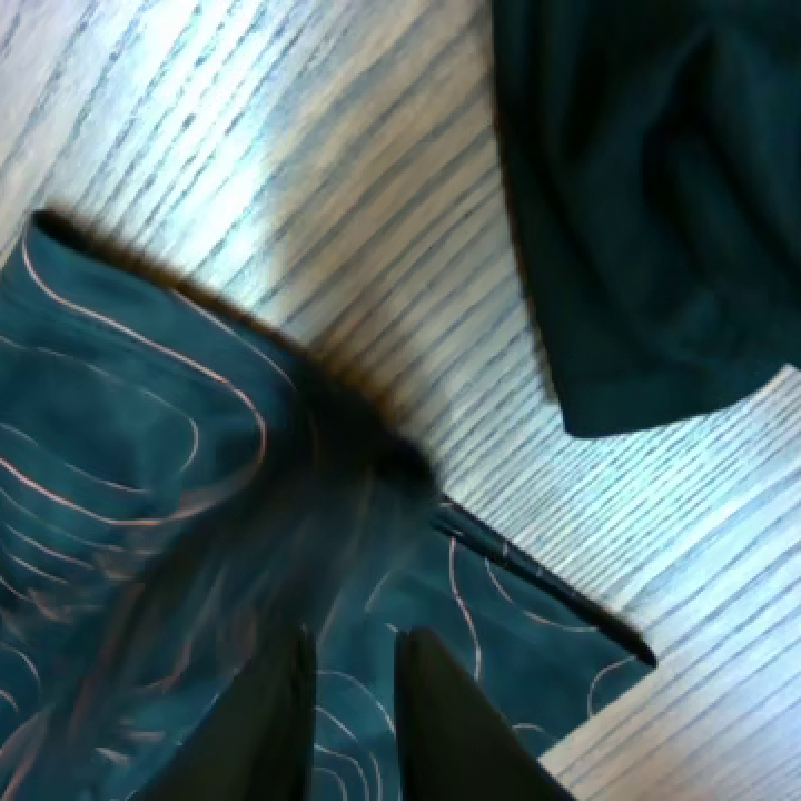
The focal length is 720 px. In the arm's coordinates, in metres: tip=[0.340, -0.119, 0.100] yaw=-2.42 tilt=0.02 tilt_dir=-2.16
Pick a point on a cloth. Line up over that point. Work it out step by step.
Cloth: pixel (163, 503)
Going straight down, the gripper lands at: (346, 364)
Error right in the picture: about -0.052 m
Error up in the picture: about -0.039 m
Picture right, in the arm's axes = (cos(yaw), sin(yaw)) = (cos(-2.42), sin(-2.42)) = (-0.751, -0.661)
Picture up, in the arm's axes = (-sin(yaw), cos(yaw)) = (0.661, -0.751)
Move = error right * picture right + error up * picture up = -0.052 * (-0.751, -0.661) + (-0.039) * (0.661, -0.751) = (0.013, 0.064) m
Target = tip + move = (0.340, -0.119) + (0.013, 0.064) = (0.353, -0.055) m
Length of the move = sqrt(0.013^2 + 0.064^2) = 0.065 m
Lined up already (within 0.02 m)? 0.065 >= 0.02, so no
